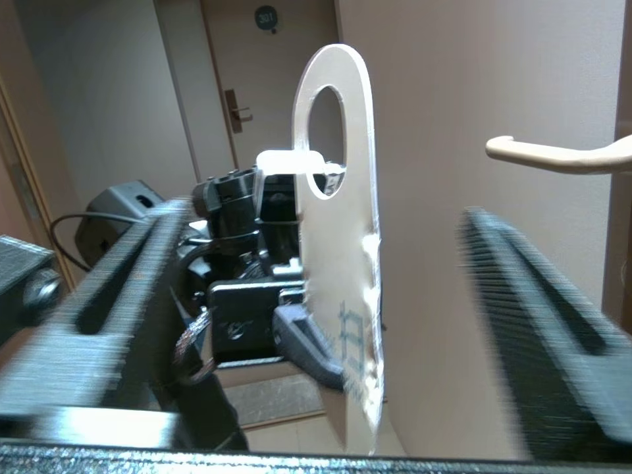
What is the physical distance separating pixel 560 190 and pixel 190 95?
7.819 feet

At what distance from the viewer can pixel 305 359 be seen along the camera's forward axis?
0.21 metres

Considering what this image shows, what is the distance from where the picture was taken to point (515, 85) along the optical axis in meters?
0.46

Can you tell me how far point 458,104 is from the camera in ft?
1.91

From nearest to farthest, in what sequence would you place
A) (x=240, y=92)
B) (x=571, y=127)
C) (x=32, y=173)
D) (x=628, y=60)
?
(x=628, y=60) → (x=571, y=127) → (x=32, y=173) → (x=240, y=92)

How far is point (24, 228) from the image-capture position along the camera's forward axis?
1.09 m

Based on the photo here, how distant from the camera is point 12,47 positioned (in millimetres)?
1115

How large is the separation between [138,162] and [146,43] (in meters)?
0.66

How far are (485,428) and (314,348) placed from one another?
0.63 m

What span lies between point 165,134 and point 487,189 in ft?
7.38

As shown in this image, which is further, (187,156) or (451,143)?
(187,156)

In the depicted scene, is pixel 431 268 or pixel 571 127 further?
pixel 431 268

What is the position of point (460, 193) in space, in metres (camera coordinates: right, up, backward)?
(0.206, 0.062, -0.626)

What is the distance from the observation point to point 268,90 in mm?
2575

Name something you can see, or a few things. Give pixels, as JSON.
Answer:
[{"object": "cream door handle", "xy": [580, 157]}]

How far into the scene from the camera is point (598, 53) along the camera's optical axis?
0.35 m

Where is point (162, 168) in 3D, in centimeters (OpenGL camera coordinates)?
(-90.4, 39.7, -243.9)

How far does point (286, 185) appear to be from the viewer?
0.945 feet
